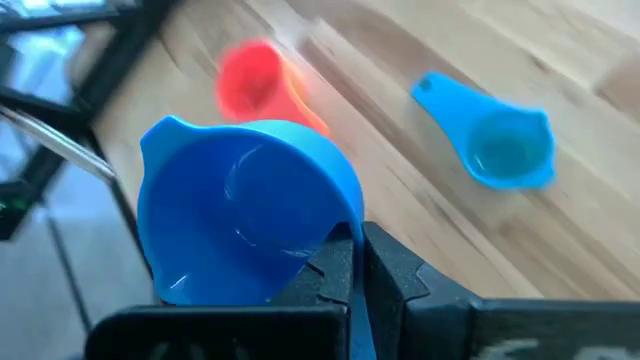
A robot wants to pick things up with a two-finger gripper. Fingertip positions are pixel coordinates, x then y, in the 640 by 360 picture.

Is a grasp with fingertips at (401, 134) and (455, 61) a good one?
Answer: No

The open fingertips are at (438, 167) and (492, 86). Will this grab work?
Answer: Yes

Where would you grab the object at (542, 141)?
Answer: [[443, 170], [498, 95]]

